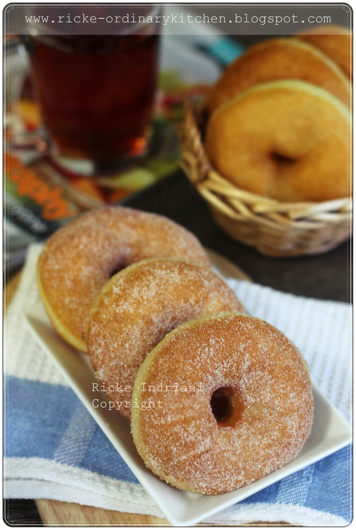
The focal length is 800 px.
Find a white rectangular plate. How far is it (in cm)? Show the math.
Position in the image: (123, 442)
Opposite edges: (28, 323), (291, 474)
Apparent size = sqrt((291 - 28)^2 + (474 - 323)^2) = 303 px
True size ≈ 14.3 cm
Distance from the camera = focal length * true size / apparent size = 800 * 14.3 / 303 = 37.8 cm
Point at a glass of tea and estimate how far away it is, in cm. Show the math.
Position in the image: (96, 92)
Opposite edges: (92, 34), (100, 168)
Apparent size = sqrt((100 - 92)^2 + (168 - 34)^2) = 134 px
True size ≈ 8.4 cm
Distance from the camera = focal length * true size / apparent size = 800 * 8.4 / 134 = 50.1 cm
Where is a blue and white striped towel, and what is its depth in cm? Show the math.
Position in the image: (100, 469)
Opposite edges: (7, 424), (349, 414)
Apparent size = sqrt((349 - 7)^2 + (424 - 414)^2) = 342 px
True size ≈ 17.3 cm
Distance from the camera = focal length * true size / apparent size = 800 * 17.3 / 342 = 40.5 cm
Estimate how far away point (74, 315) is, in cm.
40.6
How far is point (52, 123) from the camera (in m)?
0.53
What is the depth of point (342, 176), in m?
0.46
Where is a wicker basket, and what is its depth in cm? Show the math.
Position in the image: (261, 210)
Opposite edges: (182, 159), (333, 247)
Apparent size = sqrt((333 - 182)^2 + (247 - 159)^2) = 175 px
True size ≈ 10.3 cm
Distance from the camera = focal length * true size / apparent size = 800 * 10.3 / 175 = 47.1 cm
